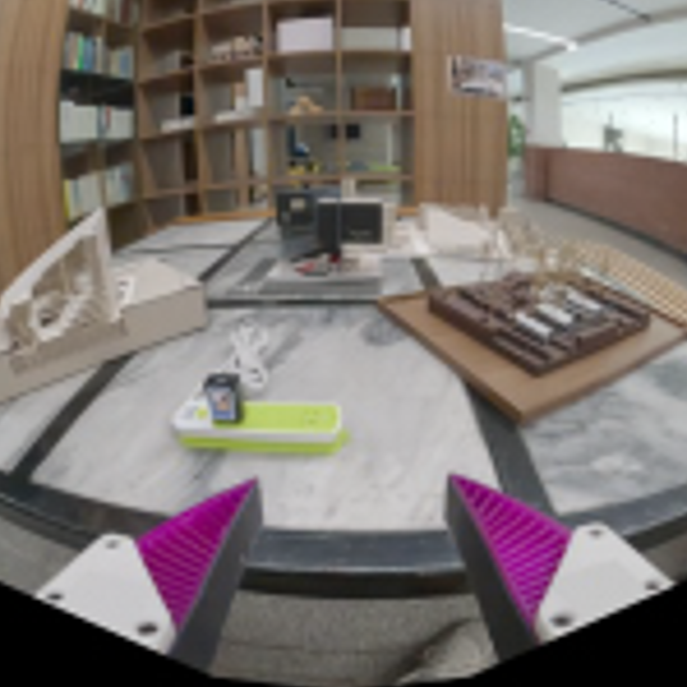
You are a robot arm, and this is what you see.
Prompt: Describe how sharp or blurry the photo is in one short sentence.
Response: The photo is rather blurry and low in detail.

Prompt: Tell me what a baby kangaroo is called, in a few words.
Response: It is called a joey

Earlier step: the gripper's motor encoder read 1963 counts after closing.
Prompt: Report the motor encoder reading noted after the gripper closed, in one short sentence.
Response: The motor encoder read 1963 counts.

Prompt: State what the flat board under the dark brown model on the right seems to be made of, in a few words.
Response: Wood, by the look of it

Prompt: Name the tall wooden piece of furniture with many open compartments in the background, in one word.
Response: Bookshelf

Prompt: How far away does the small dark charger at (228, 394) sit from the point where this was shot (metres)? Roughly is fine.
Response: 0.43 m.

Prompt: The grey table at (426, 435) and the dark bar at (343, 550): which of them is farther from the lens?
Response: The grey table.

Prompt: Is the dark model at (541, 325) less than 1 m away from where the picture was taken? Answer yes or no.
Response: Yes.

